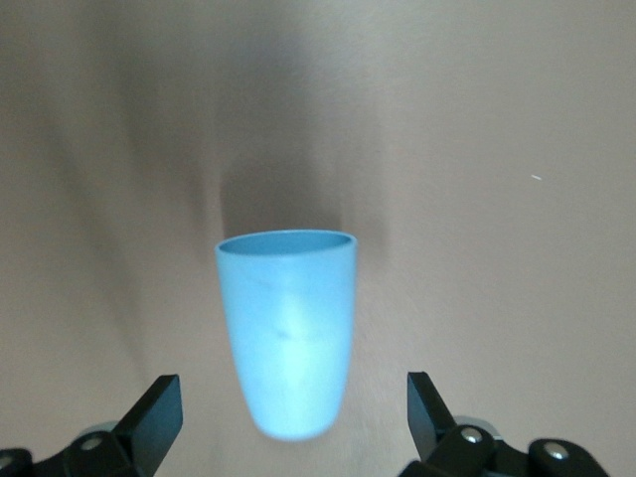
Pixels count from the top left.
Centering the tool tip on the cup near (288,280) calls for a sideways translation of 0.3 cm left.
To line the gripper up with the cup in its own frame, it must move 4.1 cm up.
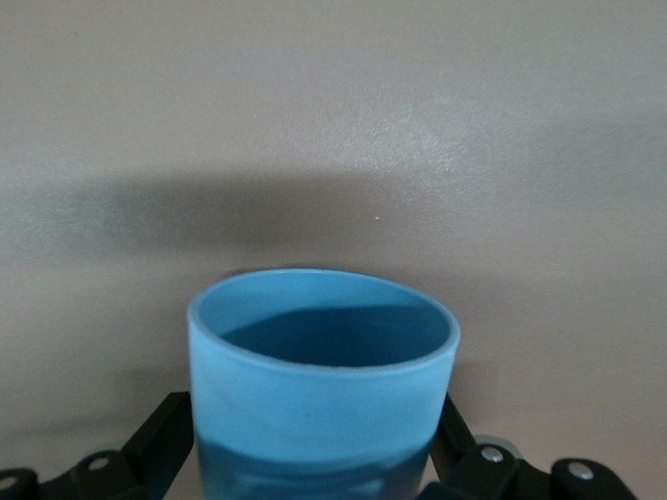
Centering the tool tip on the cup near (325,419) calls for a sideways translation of 0.8 cm right.
